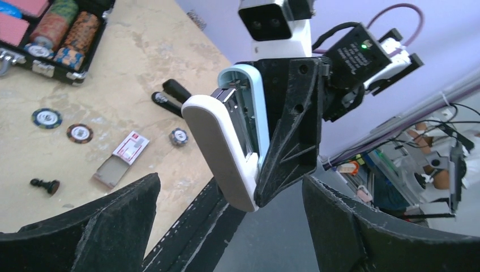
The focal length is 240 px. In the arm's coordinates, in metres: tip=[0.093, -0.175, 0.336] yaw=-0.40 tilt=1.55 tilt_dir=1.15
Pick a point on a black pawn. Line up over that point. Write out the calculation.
Black pawn: pixel (52, 185)
Where the gripper would land: (100, 271)
Offset right in the image ≈ -0.103 m
Offset up in the image ≈ 0.094 m
Image right, in the arm's axes = (cos(yaw), sin(yaw)) = (cos(-0.40), sin(-0.40)) = (0.921, -0.389)
Image up, in the arm's axes = (-sin(yaw), cos(yaw)) = (0.389, 0.921)
Move = offset right × image right + offset up × image up = -0.103 × (0.921, -0.389) + 0.094 × (0.389, 0.921) = (-0.058, 0.127) m
New position = tip + move = (0.093, -0.175) + (-0.058, 0.127) = (0.035, -0.048) m
Distance to move = √((-0.058)² + 0.127²) = 0.140 m
Lined up before the move (within 0.02 m)? 0.140 ≥ 0.02, so no
